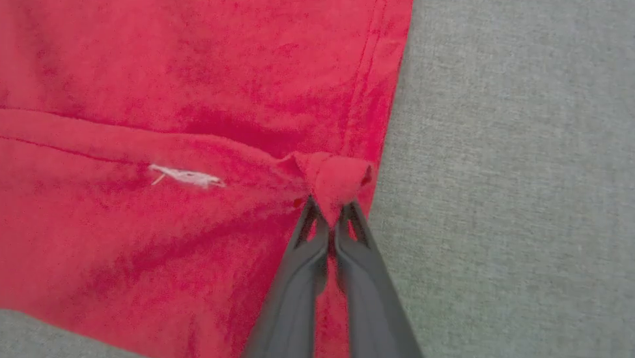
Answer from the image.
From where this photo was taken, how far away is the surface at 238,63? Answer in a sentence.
Measured from the camera, the surface at 238,63 is 15.0 centimeters away.
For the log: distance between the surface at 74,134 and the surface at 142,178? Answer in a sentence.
The actual distance between the surface at 74,134 and the surface at 142,178 is close to 3.4 centimeters.
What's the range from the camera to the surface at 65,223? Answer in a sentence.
From where the picture was taken, the surface at 65,223 is about 13.2 centimeters away.
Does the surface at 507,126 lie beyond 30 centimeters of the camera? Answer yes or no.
No
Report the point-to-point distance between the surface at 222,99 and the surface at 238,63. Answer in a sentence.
The vector from the surface at 222,99 to the surface at 238,63 has a length of 2.0 centimeters.
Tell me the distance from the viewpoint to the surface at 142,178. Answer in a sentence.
Along the camera's viewing axis, the surface at 142,178 is 13.5 centimeters out.
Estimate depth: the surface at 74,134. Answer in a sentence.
Looking through the camera, the surface at 74,134 is about 13.7 centimeters away.
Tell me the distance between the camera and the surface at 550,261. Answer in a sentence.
The distance from the camera to the surface at 550,261 comes out to 12.4 centimeters.
